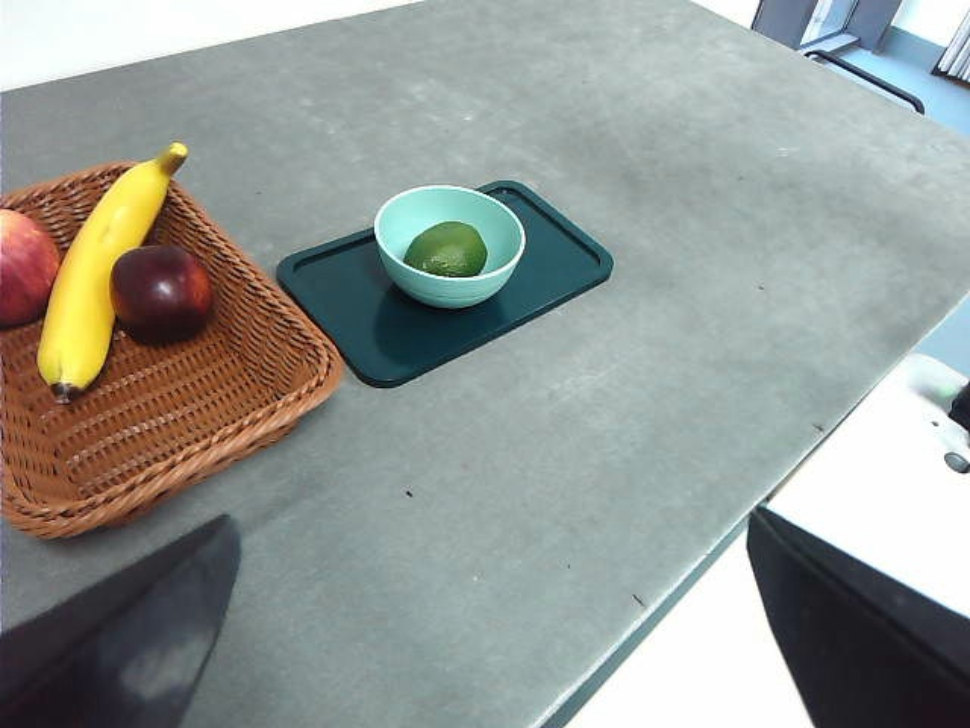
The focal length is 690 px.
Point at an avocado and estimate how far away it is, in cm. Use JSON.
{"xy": [447, 249], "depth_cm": 55.7}
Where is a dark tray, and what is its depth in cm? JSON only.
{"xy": [550, 261], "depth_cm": 62.4}
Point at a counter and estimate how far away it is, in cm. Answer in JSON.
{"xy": [638, 440], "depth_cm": 50.4}
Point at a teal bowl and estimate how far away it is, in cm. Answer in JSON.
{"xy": [397, 258], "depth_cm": 56.6}
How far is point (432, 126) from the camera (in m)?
0.757
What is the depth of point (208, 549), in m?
0.110
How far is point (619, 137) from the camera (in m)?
0.794
